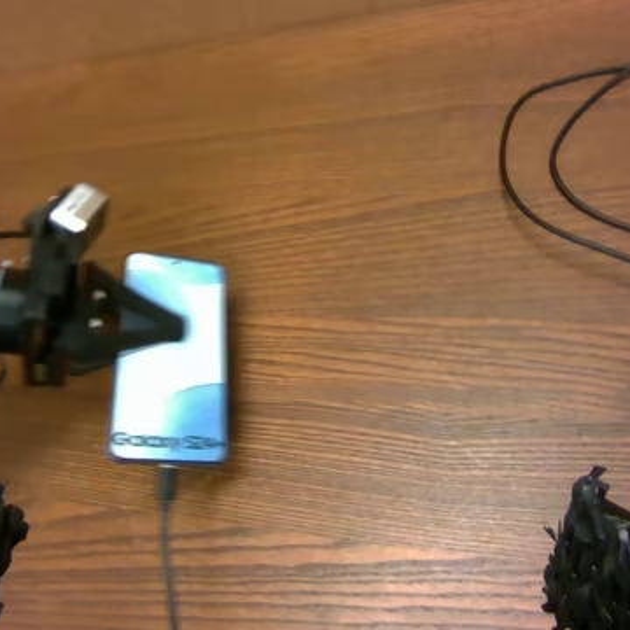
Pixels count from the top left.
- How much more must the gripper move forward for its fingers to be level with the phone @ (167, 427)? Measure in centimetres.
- Approximately 23 centimetres.
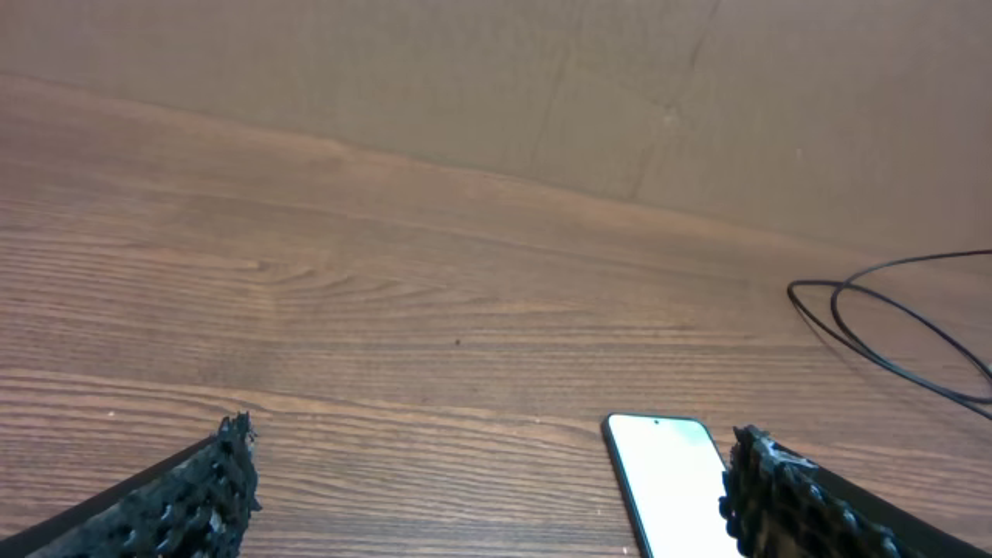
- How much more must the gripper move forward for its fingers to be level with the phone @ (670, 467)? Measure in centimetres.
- Approximately 16 centimetres.
